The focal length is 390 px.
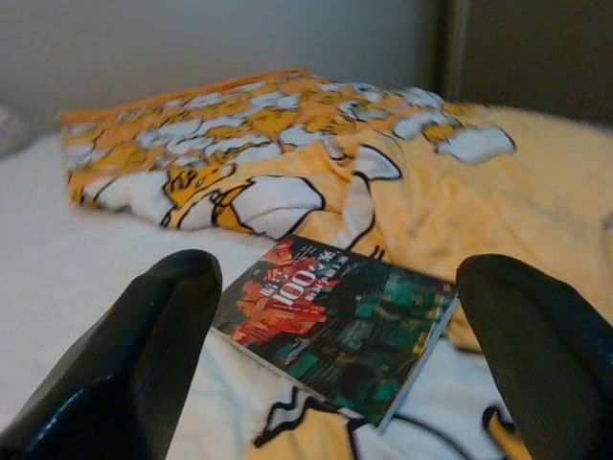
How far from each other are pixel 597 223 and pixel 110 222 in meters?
0.623

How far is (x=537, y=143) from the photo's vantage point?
584 mm

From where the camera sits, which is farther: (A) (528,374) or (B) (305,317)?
(B) (305,317)

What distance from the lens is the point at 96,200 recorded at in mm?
593

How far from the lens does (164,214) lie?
0.552 m

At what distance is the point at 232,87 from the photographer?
1177 millimetres

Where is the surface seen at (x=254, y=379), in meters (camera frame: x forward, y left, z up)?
(0.305, 0.045, -0.117)

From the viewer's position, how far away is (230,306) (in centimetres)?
37.1

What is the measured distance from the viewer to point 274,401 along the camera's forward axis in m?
0.270

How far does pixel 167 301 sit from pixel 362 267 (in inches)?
12.20

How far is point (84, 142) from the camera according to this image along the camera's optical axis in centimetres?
88.6

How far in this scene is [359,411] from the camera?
0.258 metres

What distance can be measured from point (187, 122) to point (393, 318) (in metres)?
0.787

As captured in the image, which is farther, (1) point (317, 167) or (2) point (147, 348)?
(1) point (317, 167)

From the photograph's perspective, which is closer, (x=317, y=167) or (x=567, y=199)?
(x=567, y=199)

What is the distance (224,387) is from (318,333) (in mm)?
85

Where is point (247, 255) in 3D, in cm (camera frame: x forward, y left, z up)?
(45.6, 7.5, -2.9)
